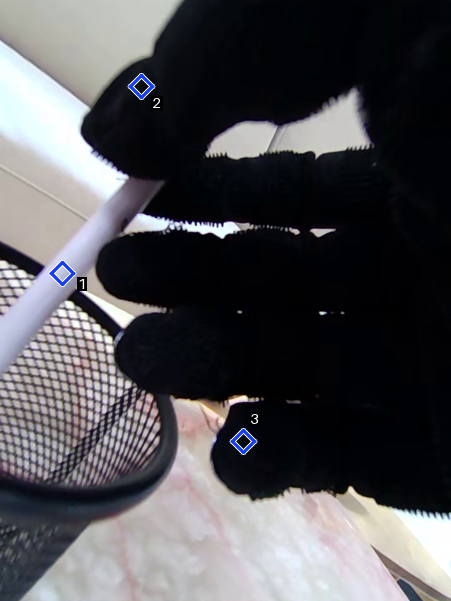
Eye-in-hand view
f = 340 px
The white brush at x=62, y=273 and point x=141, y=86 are 5 centimetres apart.
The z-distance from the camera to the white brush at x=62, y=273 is 9 centimetres.
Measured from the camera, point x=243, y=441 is 8 centimetres away.
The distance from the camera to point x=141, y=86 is 7 centimetres.
